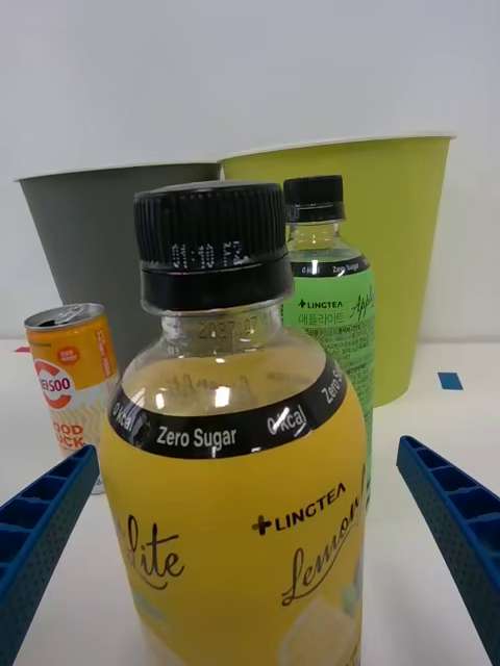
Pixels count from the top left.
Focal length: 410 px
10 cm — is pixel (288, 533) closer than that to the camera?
Yes
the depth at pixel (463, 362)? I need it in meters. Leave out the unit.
0.451
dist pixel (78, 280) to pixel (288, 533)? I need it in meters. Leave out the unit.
0.356
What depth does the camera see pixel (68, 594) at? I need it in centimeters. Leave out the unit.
22.6
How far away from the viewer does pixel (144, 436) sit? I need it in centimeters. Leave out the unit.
7.7
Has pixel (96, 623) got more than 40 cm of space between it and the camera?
No
